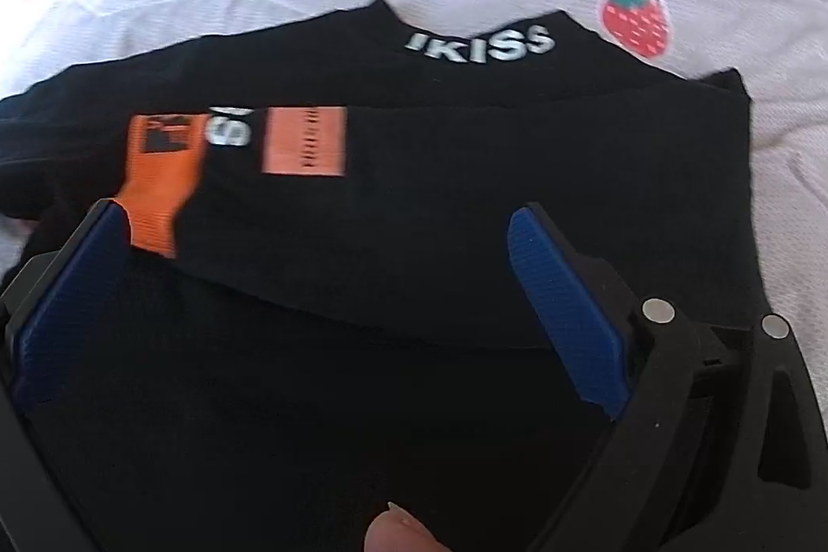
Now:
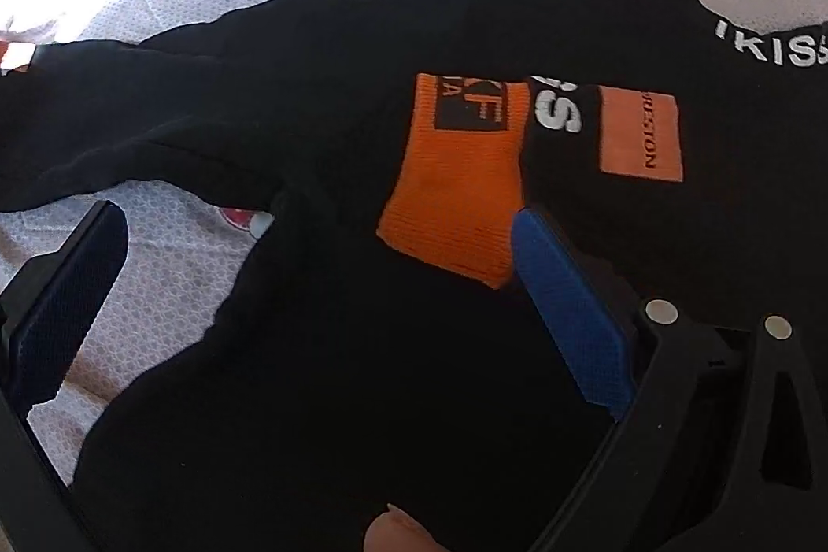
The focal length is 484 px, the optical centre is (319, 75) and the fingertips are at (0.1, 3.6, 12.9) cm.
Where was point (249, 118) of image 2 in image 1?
[31, 158]
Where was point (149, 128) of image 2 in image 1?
out of view
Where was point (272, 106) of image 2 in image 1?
[46, 149]
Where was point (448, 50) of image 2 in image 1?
[173, 94]
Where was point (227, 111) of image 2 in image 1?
[20, 155]
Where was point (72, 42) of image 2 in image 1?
out of view
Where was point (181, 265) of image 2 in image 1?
out of view
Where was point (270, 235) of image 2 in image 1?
[36, 231]
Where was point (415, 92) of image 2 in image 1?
[129, 129]
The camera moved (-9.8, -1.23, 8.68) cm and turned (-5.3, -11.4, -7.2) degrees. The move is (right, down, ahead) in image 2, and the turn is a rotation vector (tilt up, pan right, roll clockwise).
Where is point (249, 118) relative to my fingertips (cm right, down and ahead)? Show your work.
In image 1: (31, 158)
Lens distortion: too large to triangulate
Estimated depth ≈ 20.7 cm
Right of the camera = (x − centre x) × depth ÷ focal length = (249 − 319) × 20.7 ÷ 484 = -3.0 cm
Down from the camera = (y − centre y) × depth ÷ focal length = (118 − 75) × 20.7 ÷ 484 = 1.8 cm
From the fingertips = (right, down, depth) − fingertips = (-3.0, 1.8, 20.7) − (0.1, 3.6, 12.9) = (-3.1, -1.8, 7.8) cm
Between the fingers? no
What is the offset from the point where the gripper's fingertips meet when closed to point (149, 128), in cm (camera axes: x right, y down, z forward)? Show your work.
In image 1: out of view, so can't triangulate
Estimated depth ≈ 22.2 cm
Right of the camera ≈ -8.2 cm
Down from the camera ≈ 2.5 cm
From the fingertips = (right, down, depth) − fingertips = (-8.2, 2.5, 22.2) − (0.1, 3.6, 12.9) = (-8.3, -1.1, 9.3) cm
Between the fingers? no
